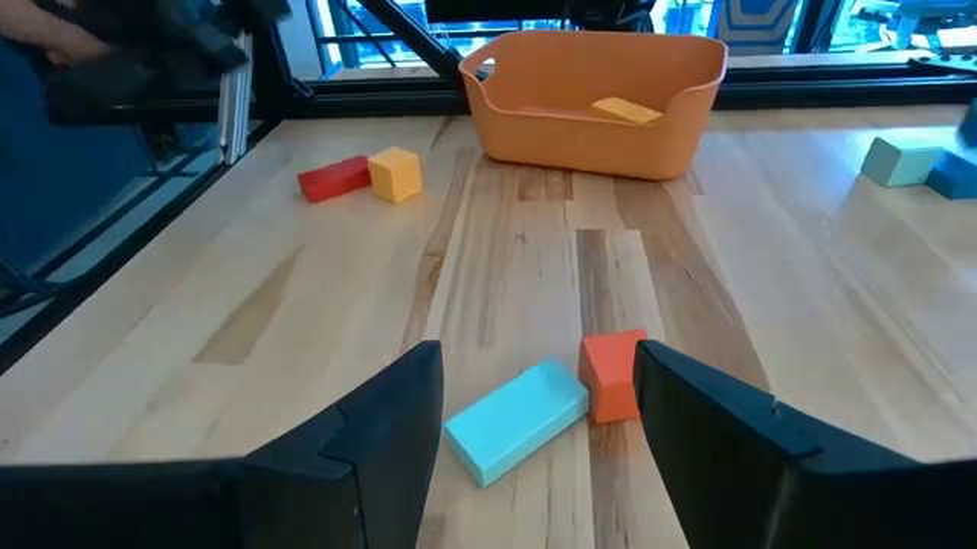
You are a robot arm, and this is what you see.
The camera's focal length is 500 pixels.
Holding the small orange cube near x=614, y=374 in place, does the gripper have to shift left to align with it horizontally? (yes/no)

No

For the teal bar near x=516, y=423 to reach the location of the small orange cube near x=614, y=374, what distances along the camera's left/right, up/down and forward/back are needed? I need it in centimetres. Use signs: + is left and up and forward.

(-4.2, 2.1, 0.0)

